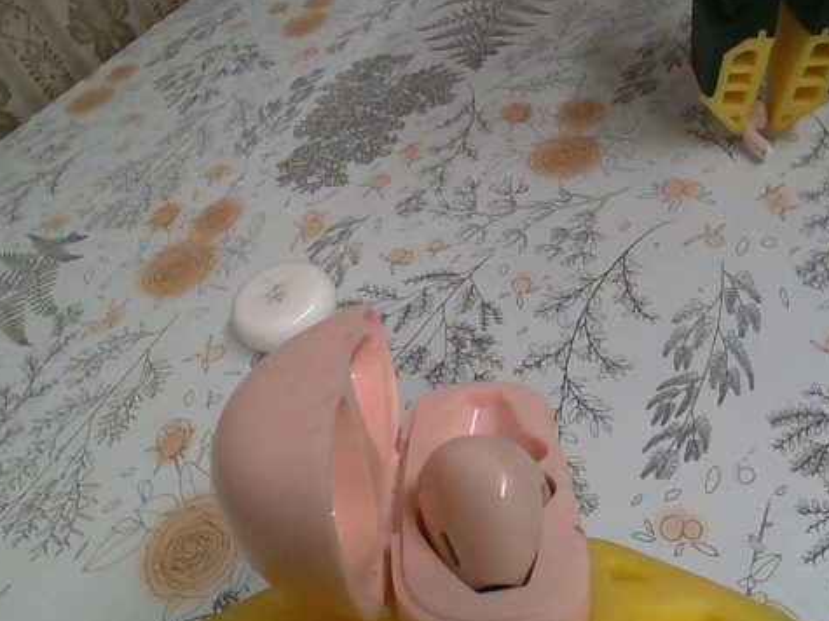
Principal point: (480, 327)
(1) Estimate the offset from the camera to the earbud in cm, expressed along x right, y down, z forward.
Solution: [0.1, 1.7, 6.5]
